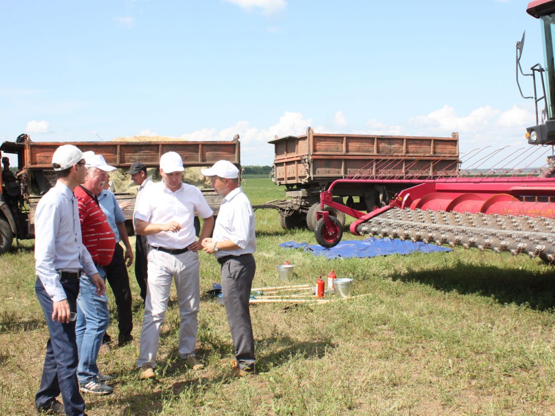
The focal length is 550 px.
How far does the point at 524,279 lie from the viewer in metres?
7.30

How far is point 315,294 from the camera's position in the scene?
23.0 feet

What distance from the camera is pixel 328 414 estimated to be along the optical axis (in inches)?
140

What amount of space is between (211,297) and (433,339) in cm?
307

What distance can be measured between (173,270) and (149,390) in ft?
2.97

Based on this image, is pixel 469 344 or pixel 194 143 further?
pixel 194 143

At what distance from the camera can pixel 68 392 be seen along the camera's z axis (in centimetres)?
339

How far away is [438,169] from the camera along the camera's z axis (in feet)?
48.1

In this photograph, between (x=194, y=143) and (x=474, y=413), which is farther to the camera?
(x=194, y=143)

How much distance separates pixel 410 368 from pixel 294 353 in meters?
1.02

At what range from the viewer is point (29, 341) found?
5619mm

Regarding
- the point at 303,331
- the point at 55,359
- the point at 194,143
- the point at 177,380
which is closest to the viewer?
the point at 55,359

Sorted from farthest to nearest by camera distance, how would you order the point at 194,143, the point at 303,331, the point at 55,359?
the point at 194,143
the point at 303,331
the point at 55,359

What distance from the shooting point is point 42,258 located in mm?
3381

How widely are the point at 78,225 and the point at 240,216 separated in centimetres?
117

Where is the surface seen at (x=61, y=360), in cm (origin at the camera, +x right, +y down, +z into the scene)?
(-129, 91, 343)

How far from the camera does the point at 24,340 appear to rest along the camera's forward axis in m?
5.62

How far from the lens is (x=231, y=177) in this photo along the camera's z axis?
176 inches

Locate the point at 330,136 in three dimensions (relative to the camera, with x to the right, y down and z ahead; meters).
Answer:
(1.27, -1.72, 13.32)

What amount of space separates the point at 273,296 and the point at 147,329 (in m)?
2.59

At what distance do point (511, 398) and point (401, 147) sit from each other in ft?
35.7

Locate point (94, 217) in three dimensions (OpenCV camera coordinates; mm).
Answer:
(-1438, 71, 4467)
